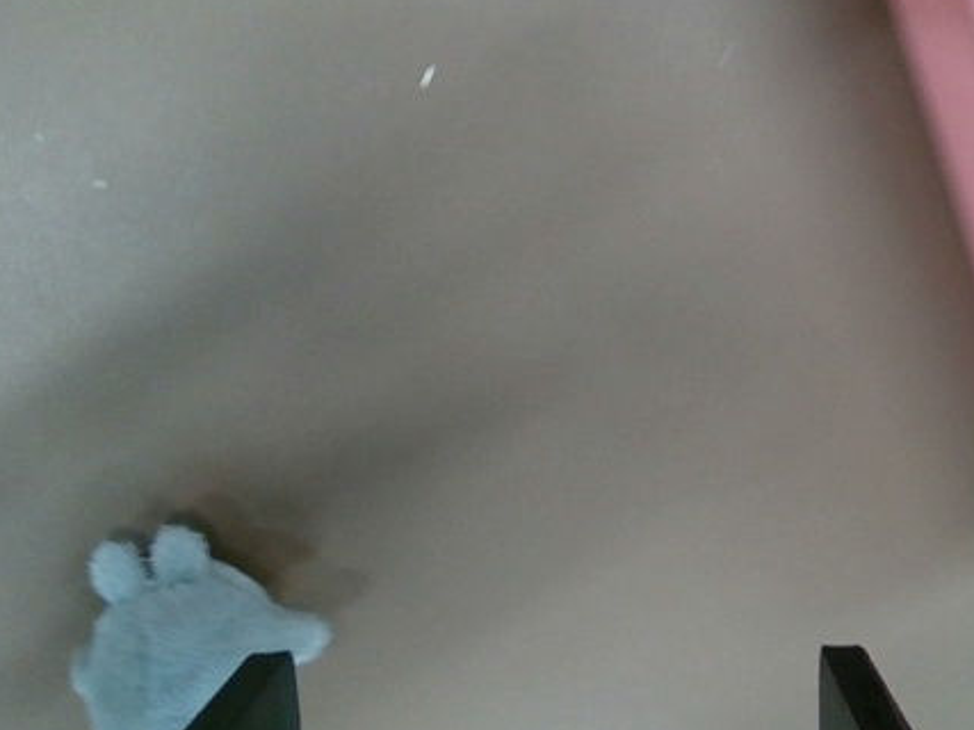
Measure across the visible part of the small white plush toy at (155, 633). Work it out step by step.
Physical size: about 10.0 cm
Edge pixels: (73, 685), (246, 578)
Size in pixels = sqrt((246 - 73)^2 + (685 - 578)^2) = 203 px
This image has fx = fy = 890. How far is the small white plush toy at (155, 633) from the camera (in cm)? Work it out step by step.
Distance = focal length * physical size / size in pixels = 890 * 10.0 / 203 = 43.8 cm
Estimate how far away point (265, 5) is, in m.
0.311
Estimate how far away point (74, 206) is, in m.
0.334
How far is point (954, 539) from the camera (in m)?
0.453
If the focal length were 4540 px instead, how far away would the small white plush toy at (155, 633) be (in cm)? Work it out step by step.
Distance = focal length * physical size / size in pixels = 4540 * 10.0 / 203 = 223.6 cm
